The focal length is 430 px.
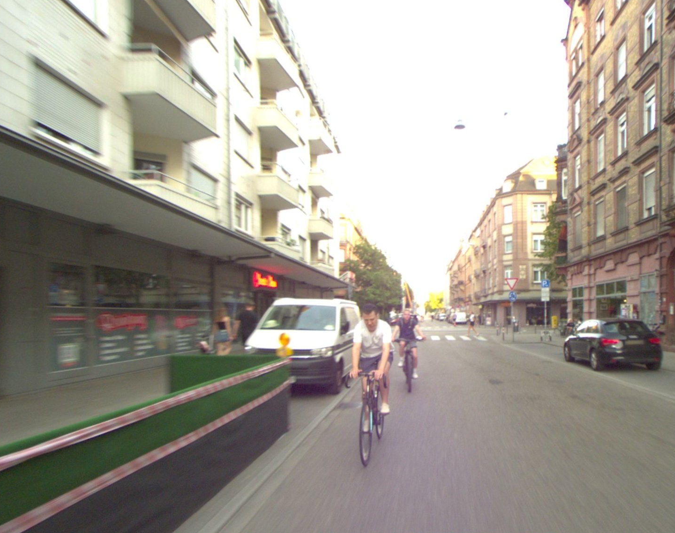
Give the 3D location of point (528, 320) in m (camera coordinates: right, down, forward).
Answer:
(20.00, 5.51, 40.98)

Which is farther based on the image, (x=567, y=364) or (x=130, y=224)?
(x=567, y=364)

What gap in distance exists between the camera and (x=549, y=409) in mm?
6677

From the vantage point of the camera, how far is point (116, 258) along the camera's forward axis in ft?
36.0

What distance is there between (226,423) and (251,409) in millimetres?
585

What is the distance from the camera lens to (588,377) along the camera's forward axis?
32.8ft

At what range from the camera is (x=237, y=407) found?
4330 millimetres

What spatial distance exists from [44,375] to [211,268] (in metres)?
6.86

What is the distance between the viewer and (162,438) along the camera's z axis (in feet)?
10.3

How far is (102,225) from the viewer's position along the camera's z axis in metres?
9.93

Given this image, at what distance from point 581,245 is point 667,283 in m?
9.36

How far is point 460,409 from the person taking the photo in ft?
23.5

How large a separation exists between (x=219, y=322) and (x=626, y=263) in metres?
17.4

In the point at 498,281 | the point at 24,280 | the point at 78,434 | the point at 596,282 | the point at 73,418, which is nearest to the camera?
the point at 78,434

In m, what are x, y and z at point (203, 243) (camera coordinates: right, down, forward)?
(-3.39, -0.51, 12.37)

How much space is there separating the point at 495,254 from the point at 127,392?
162 ft

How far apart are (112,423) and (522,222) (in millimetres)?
47334

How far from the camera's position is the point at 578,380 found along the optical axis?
955cm

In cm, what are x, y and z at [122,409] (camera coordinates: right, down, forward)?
(-357, 251, 779)

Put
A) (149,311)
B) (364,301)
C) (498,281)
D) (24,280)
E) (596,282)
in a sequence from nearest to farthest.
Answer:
1. (24,280)
2. (149,311)
3. (596,282)
4. (498,281)
5. (364,301)

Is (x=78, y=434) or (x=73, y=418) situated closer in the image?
(x=78, y=434)

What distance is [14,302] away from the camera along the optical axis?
839cm

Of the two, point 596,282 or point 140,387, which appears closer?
point 140,387
